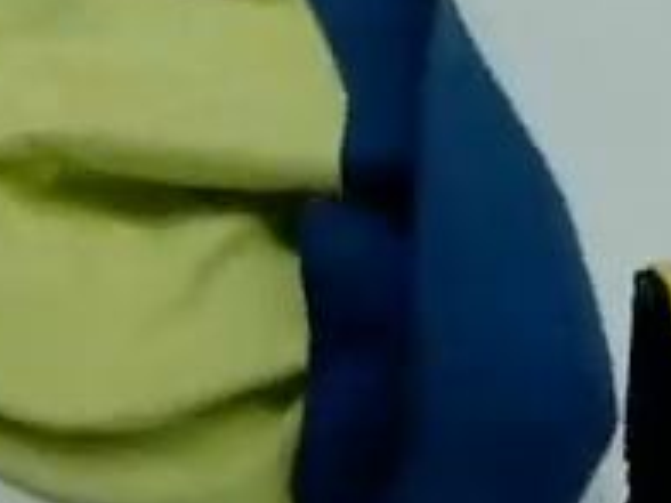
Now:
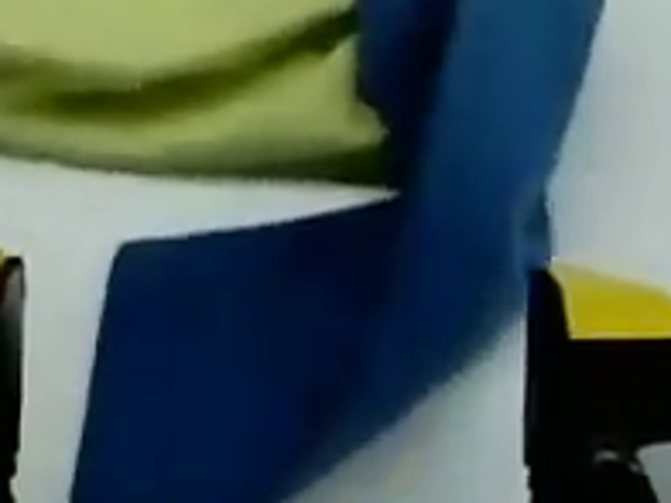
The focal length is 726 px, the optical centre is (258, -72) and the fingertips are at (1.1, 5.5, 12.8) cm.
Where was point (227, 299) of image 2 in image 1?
out of view
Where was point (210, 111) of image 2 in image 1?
[138, 466]
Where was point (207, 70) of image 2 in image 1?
[129, 429]
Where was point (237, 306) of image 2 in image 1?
out of view
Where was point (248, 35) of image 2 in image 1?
[177, 395]
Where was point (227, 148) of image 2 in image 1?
out of view
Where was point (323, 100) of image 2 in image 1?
[259, 486]
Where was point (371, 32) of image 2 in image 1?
[315, 418]
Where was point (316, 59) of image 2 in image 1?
[264, 419]
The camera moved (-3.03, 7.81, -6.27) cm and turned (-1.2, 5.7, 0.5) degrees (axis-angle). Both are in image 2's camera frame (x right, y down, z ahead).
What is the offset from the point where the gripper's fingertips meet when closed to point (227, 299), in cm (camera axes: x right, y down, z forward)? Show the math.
In image 1: out of view, so can't triangulate
Depth ≈ 15.8 cm
Right of the camera ≈ -0.7 cm
Down from the camera ≈ 8.9 cm
Offset = (right, down, depth) - fingertips = (-0.7, 8.9, 15.8) - (1.1, 5.5, 12.8) = (-1.8, 3.4, 3.0) cm
Between the fingers? no
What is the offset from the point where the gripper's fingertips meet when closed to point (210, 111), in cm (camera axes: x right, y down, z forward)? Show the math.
In image 1: (138, 466)
Lens distortion: too large to triangulate
Depth ≈ 20.4 cm
Right of the camera ≈ -1.4 cm
Down from the camera ≈ 5.3 cm
Offset = (right, down, depth) - fingertips = (-1.4, 5.3, 20.4) - (1.1, 5.5, 12.8) = (-2.5, -0.2, 7.6) cm
Between the fingers? no
